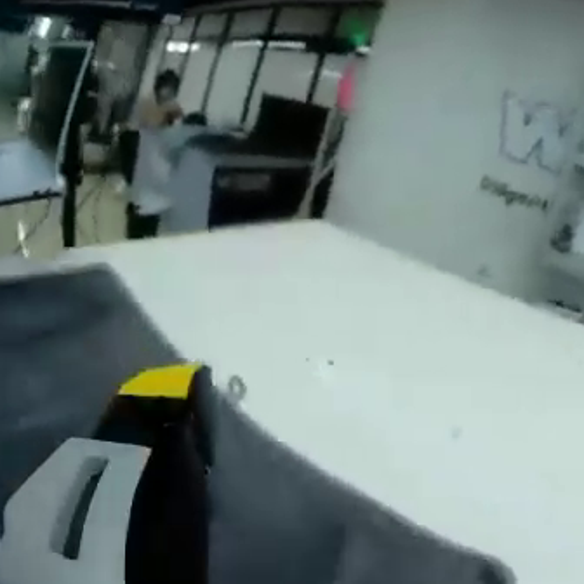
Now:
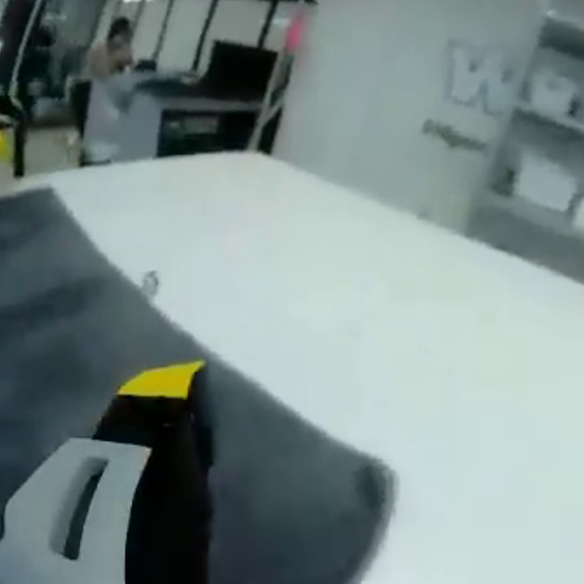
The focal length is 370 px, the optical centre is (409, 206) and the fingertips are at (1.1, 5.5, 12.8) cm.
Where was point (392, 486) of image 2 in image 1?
[510, 579]
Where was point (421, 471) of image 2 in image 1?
[513, 556]
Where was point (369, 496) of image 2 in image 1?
out of view
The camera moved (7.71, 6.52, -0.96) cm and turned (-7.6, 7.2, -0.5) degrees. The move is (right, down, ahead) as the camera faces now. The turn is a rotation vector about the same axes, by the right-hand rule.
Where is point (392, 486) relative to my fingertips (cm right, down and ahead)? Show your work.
In image 1: (510, 579)
Lens distortion: too large to triangulate
Estimated depth ≈ 24.1 cm
Right of the camera ≈ -1.4 cm
Down from the camera ≈ 23.1 cm
Offset = (right, down, depth) - fingertips = (-1.4, 23.1, 24.1) - (1.1, 5.5, 12.8) = (-2.5, 17.6, 11.3) cm
Would closing now pinch that exact spot? no
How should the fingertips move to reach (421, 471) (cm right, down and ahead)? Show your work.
In image 1: (513, 556)
Lens distortion: too large to triangulate
Estimated depth ≈ 26.9 cm
Right of the camera ≈ 1.1 cm
Down from the camera ≈ 23.8 cm
Offset = (right, down, depth) - fingertips = (1.1, 23.8, 26.9) - (1.1, 5.5, 12.8) = (0.0, 18.3, 14.1) cm
Would closing now pinch that exact spot? no
